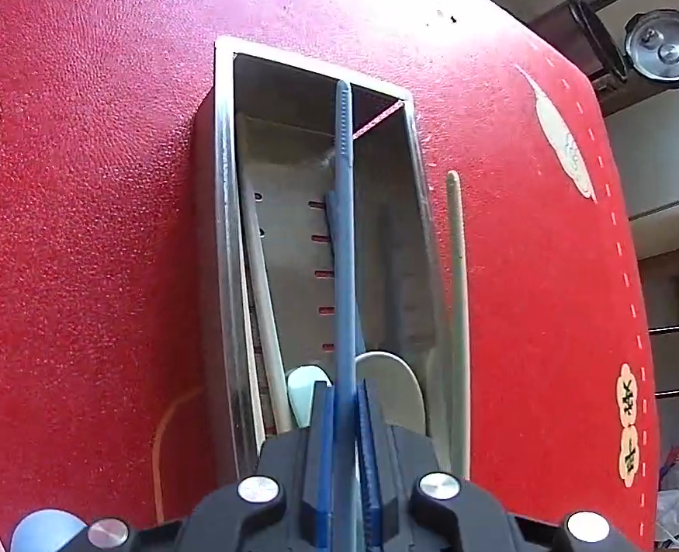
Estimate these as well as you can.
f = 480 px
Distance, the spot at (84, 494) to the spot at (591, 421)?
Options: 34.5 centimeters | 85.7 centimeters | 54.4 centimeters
34.5 centimeters

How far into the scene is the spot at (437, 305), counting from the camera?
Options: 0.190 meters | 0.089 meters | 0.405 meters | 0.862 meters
0.190 meters

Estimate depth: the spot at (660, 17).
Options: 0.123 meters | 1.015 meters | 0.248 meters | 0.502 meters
1.015 meters

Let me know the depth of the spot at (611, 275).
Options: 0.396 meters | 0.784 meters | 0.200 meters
0.396 meters

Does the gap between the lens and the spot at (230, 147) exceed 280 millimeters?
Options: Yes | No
No

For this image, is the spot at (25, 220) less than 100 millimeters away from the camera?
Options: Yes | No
No

